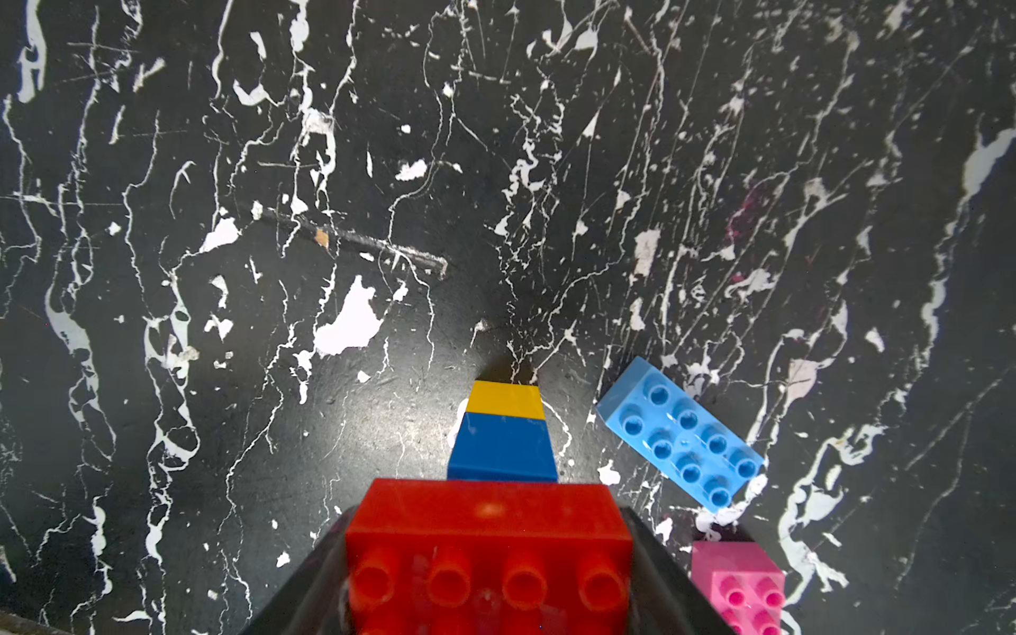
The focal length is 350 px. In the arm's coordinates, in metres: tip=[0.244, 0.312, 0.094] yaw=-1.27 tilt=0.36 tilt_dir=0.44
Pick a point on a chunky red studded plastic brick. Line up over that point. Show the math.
Chunky red studded plastic brick: at (474, 559)
Spot straight below the gripper: (496, 523)
Error right in the picture ≈ -0.004 m
Error up in the picture ≈ 0.003 m
Picture right, in the arm's axes = (cos(yaw), sin(yaw)) = (cos(-1.27), sin(-1.27)) = (0.296, -0.955)
Picture up, in the arm's axes = (-sin(yaw), cos(yaw)) = (0.955, 0.296)
Move = error right × picture right + error up × picture up = -0.004 × (0.296, -0.955) + 0.003 × (0.955, 0.296) = (0.002, 0.005) m
Goal = tip + move = (0.244, 0.312) + (0.002, 0.005) = (0.246, 0.317) m
Length of the move = √(0.002² + 0.005²) = 0.005 m
Lined up before moving (within 0.02 m)? 0.005 < 0.02, so yes
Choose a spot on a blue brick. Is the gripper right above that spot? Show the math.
Blue brick: at (651, 413)
Spot straight below the gripper: (496, 523)
Error right in the picture ≈ 0.064 m
Error up in the picture ≈ 0.007 m
Picture right, in the arm's axes = (cos(yaw), sin(yaw)) = (cos(-1.27), sin(-1.27)) = (0.296, -0.955)
Picture up, in the arm's axes = (-sin(yaw), cos(yaw)) = (0.955, 0.296)
Move = error right × picture right + error up × picture up = 0.064 × (0.296, -0.955) + 0.007 × (0.955, 0.296) = (0.026, -0.059) m
Goal = tip + move = (0.244, 0.312) + (0.026, -0.059) = (0.270, 0.253) m
Length of the move = √(0.026² + (-0.059)²) = 0.064 m
Lined up (within 0.02 m)? 0.064 ≥ 0.02, so no
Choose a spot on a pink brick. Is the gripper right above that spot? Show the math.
Pink brick: at (735, 574)
Spot straight below the gripper: (496, 523)
Error right in the picture ≈ 0.107 m
Error up in the picture ≈ -0.065 m
Picture right, in the arm's axes = (cos(yaw), sin(yaw)) = (cos(-1.27), sin(-1.27)) = (0.296, -0.955)
Picture up, in the arm's axes = (-sin(yaw), cos(yaw)) = (0.955, 0.296)
Move = error right × picture right + error up × picture up = 0.107 × (0.296, -0.955) + (-0.065) × (0.955, 0.296) = (-0.030, -0.121) m
Goal = tip + move = (0.244, 0.312) + (-0.030, -0.121) = (0.214, 0.191) m
Length of the move = √((-0.030)² + (-0.121)²) = 0.125 m
Lined up (within 0.02 m)? 0.125 ≥ 0.02, so no
